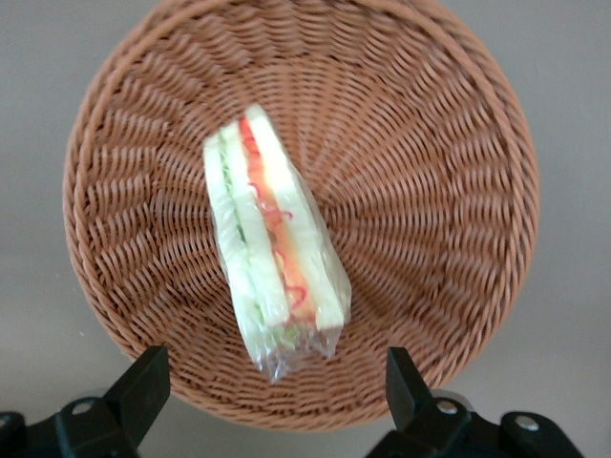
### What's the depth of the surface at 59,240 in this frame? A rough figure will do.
approx. 28 centimeters

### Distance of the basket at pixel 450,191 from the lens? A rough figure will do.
approx. 26 centimeters

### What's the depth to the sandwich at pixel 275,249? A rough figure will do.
approx. 17 centimeters

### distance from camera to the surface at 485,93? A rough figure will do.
approx. 21 centimeters

